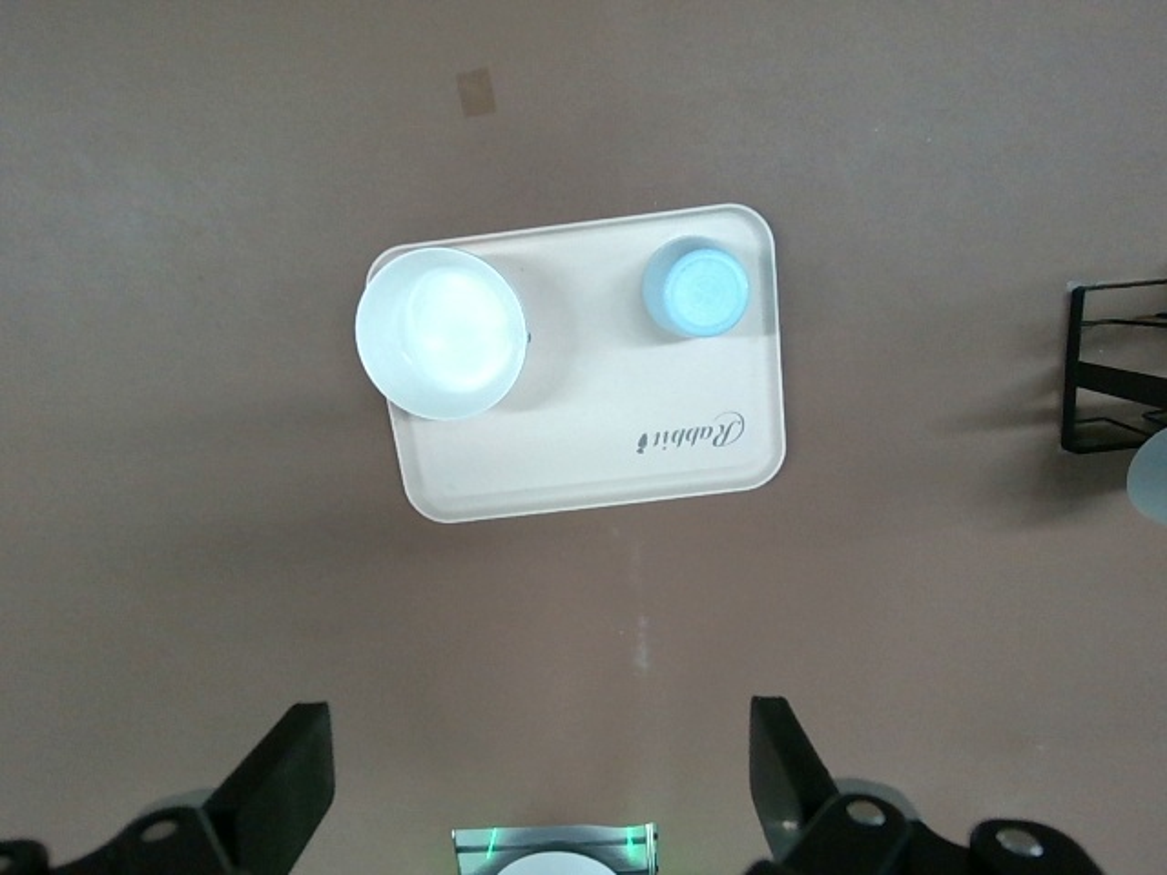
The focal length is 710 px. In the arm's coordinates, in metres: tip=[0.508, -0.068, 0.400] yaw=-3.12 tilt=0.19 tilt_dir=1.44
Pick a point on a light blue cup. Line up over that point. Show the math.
Light blue cup: at (695, 287)
Spot straight below the gripper: (589, 382)
Offset right in the image ≈ 0.072 m
Offset up in the image ≈ 0.077 m
Image right, in the arm's axes = (cos(yaw), sin(yaw)) = (cos(-3.12), sin(-3.12)) = (-1.000, -0.022)
Image up, in the arm's axes = (-sin(yaw), cos(yaw)) = (0.022, -1.000)
Move = offset right × image right + offset up × image up = 0.072 × (-1.000, -0.022) + 0.077 × (0.022, -1.000) = (-0.070, -0.079) m
Goal = tip + move = (0.508, -0.068) + (-0.070, -0.079) = (0.438, -0.147) m
Length of the move = √((-0.070)² + (-0.079)²) = 0.106 m
Lined up before the move (within 0.02 m)? 0.106 ≥ 0.02, so no
